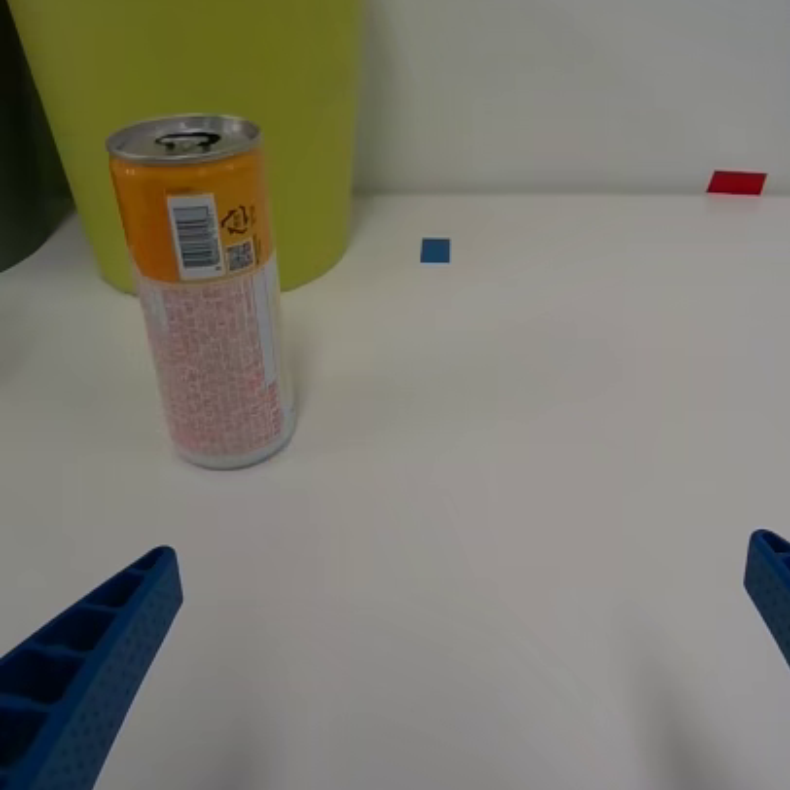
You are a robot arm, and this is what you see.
the orange can longest visible dimension: 13.9 centimetres
the orange can width across: 5.0 centimetres
